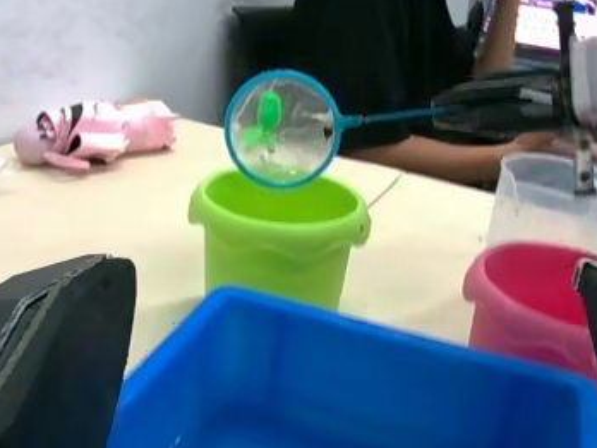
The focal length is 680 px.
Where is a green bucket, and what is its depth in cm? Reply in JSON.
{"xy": [280, 242], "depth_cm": 38.0}
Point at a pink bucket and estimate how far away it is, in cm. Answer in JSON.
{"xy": [539, 275], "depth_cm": 36.1}
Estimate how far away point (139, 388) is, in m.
0.265
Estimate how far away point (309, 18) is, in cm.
99.6
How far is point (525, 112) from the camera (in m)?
0.388
